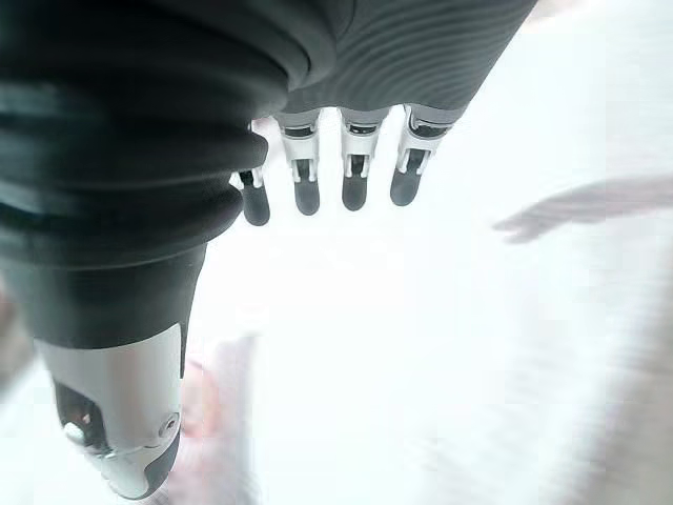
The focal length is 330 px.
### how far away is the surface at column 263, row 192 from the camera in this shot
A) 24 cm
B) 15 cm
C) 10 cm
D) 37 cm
B) 15 cm

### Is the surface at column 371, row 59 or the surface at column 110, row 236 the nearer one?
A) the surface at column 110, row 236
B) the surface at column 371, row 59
A) the surface at column 110, row 236

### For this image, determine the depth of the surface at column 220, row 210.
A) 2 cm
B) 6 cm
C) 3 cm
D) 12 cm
B) 6 cm

